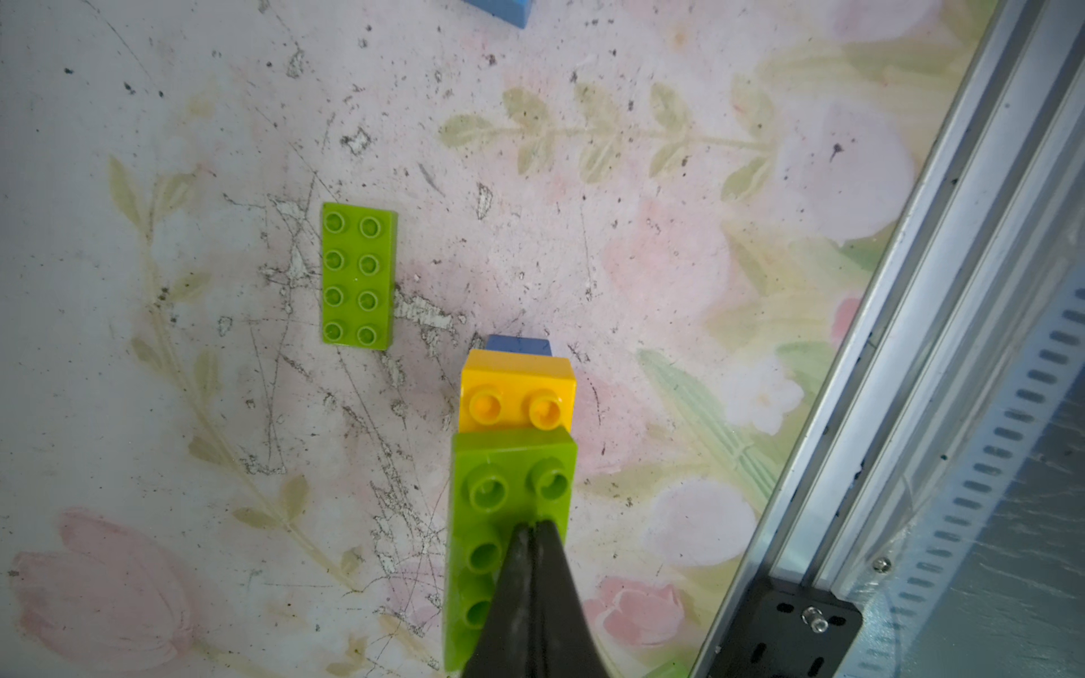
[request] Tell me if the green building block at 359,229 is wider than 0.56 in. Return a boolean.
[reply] true
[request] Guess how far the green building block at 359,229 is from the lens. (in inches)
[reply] 6.8 in
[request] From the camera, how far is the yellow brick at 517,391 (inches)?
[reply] 4.0 in
